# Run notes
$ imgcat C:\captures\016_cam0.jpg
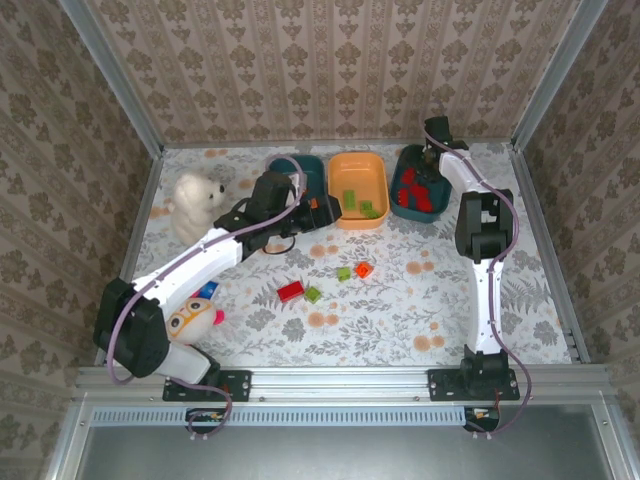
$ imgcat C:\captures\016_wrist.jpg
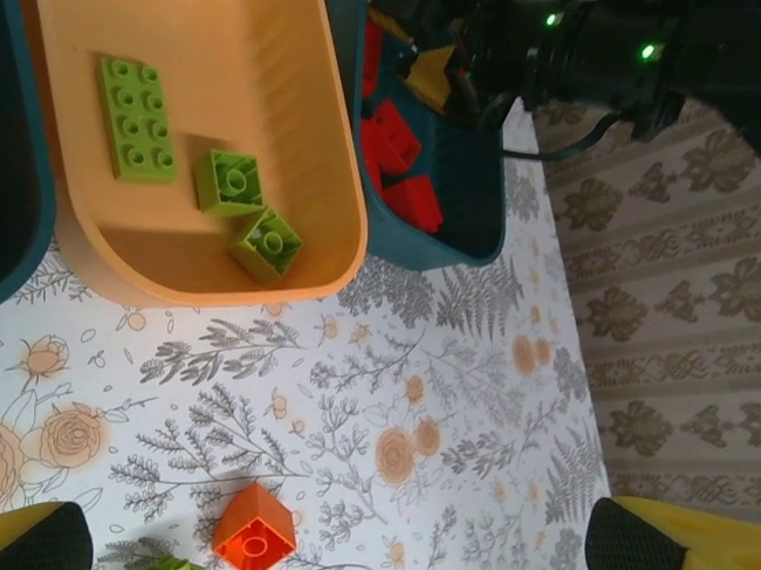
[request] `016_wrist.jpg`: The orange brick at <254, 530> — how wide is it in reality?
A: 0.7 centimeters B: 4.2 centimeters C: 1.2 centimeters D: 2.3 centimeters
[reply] B: 4.2 centimeters
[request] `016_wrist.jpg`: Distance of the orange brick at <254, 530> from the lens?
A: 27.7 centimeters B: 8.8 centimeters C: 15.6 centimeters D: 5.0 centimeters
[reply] A: 27.7 centimeters
